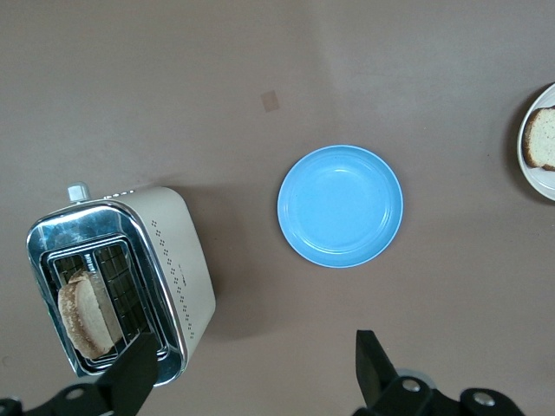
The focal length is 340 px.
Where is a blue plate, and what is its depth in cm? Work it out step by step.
Position in the image: (340, 199)
Opposite edges: (277, 206), (402, 206)
Size in the image = 402 - 277 = 125 px
Real size ~ 20.1 cm
Depth = focal length * real size / size in the image = 340 * 20.1 / 125 = 54.7 cm
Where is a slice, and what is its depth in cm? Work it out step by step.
Position in the image: (538, 140)
Opposite edges: (538, 108), (538, 166)
Size in the image = 166 - 108 = 58 px
Real size ~ 8.8 cm
Depth = focal length * real size / size in the image = 340 * 8.8 / 58 = 51.6 cm
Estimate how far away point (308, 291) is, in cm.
58.8
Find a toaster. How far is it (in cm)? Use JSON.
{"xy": [133, 237], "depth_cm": 39.2}
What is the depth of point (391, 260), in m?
0.572
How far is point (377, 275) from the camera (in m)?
0.578
